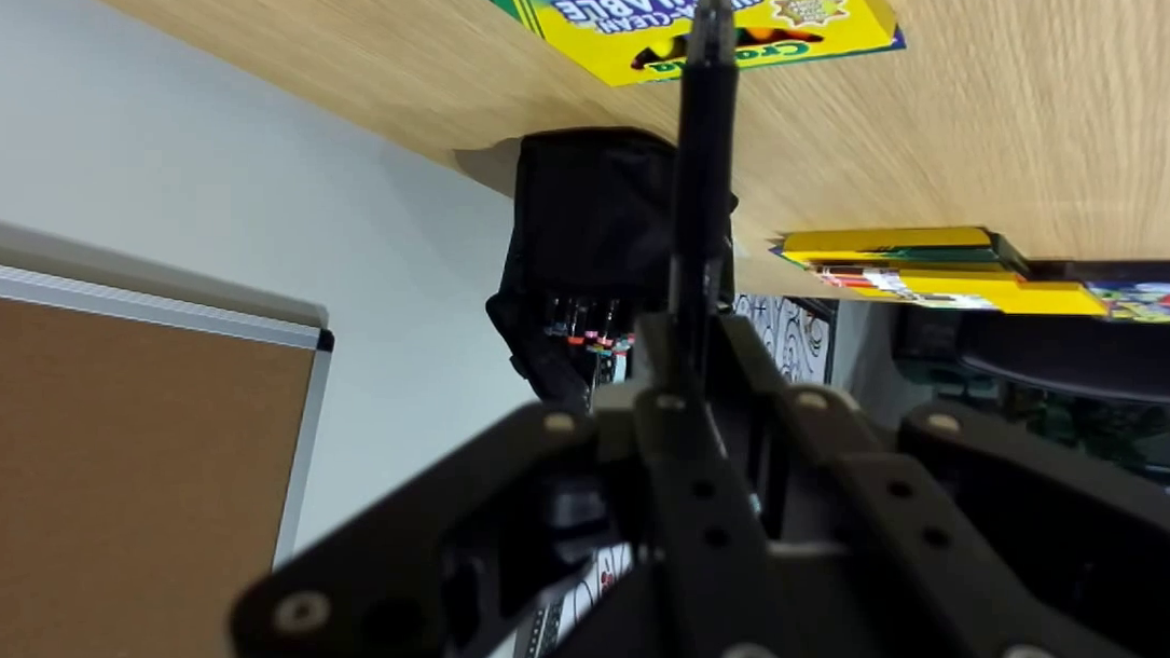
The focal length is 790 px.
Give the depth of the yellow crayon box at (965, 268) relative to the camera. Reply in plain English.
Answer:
The camera is 72.6 cm from the yellow crayon box at (965, 268).
